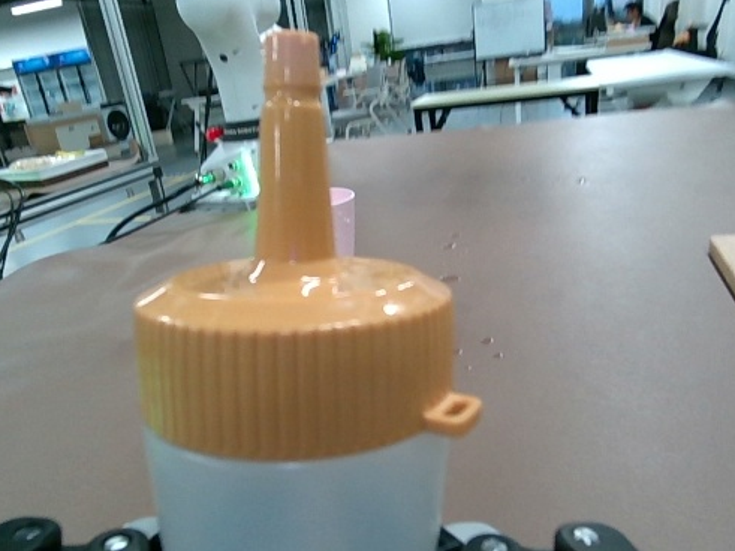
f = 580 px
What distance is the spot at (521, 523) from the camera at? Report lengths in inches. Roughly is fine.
The camera sees the spot at (521, 523) at a depth of 12 inches.

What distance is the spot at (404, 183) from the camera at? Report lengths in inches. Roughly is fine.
The camera sees the spot at (404, 183) at a depth of 42 inches.

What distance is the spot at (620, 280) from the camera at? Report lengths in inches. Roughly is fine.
The camera sees the spot at (620, 280) at a depth of 22 inches.

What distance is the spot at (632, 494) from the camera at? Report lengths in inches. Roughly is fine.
The camera sees the spot at (632, 494) at a depth of 12 inches.

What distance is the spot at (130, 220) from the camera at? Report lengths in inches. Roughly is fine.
The camera sees the spot at (130, 220) at a depth of 41 inches.

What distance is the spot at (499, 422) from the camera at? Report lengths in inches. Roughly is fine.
The camera sees the spot at (499, 422) at a depth of 15 inches.

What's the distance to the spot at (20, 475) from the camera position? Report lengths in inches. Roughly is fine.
Seen from the camera, the spot at (20, 475) lies at a depth of 15 inches.

